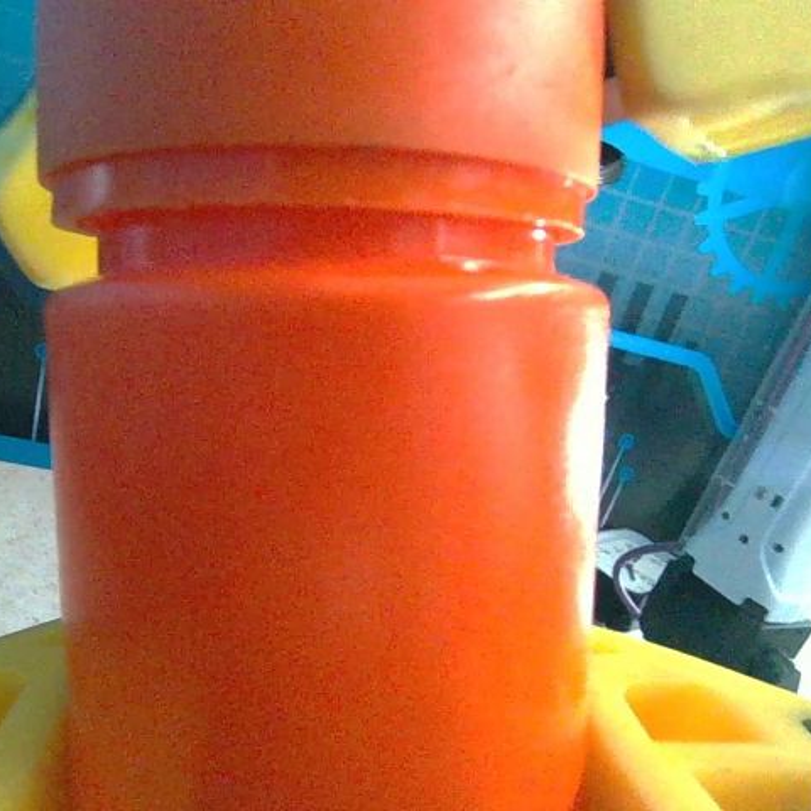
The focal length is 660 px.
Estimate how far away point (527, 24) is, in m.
0.051
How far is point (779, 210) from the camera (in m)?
0.660
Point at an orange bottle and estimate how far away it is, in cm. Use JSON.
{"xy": [328, 364], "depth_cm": 4.9}
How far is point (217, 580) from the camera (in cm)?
5.2
